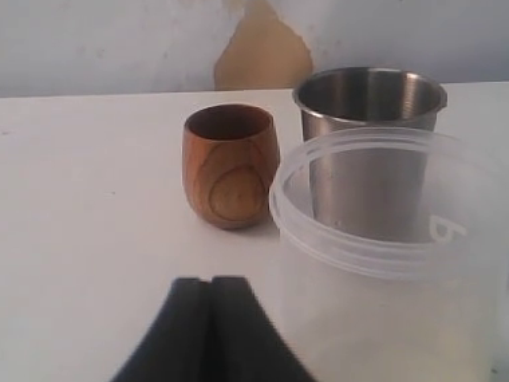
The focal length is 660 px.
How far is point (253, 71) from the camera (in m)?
0.76
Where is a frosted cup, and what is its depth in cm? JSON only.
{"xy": [390, 321], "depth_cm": 23.0}
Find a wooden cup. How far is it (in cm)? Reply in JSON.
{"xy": [232, 157], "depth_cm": 44.4}
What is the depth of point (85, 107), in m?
0.72
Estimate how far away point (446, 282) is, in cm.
22.0
